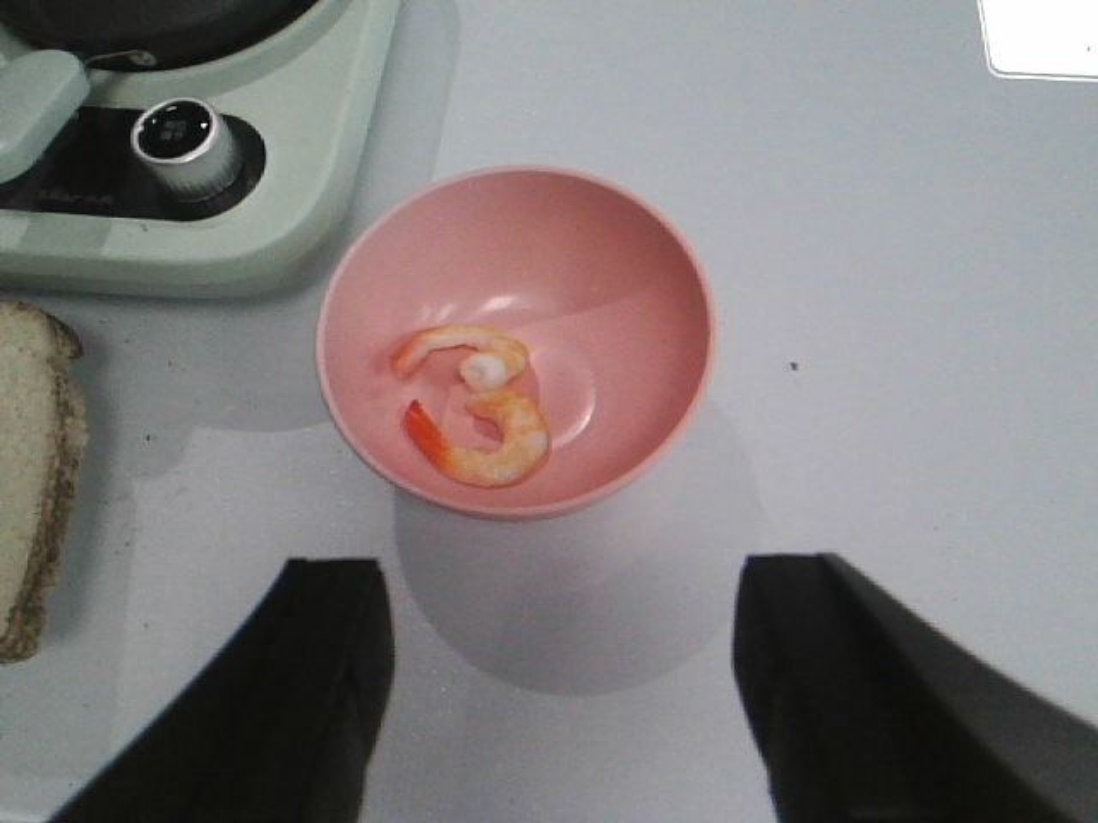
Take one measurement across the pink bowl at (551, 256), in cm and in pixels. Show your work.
True span: about 13.4 cm
Edge pixels: (331, 279), (697, 401)
Apparent span = sqrt((697 - 331)^2 + (401 - 279)^2) = 386 px
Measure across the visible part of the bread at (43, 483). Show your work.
True span: about 11.3 cm
Edge pixels: (43, 312), (43, 623)
Apparent span = 623 - 312 = 311 px
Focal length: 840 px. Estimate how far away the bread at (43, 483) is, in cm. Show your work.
Depth = focal length * true span / apparent span = 840 * 11.3 / 311 = 30.5 cm
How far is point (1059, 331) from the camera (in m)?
0.34
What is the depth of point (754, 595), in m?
0.10
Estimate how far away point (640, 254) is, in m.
0.32
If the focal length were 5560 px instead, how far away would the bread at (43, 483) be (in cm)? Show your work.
Depth = focal length * true span / apparent span = 5560 * 11.3 / 311 = 202.0 cm
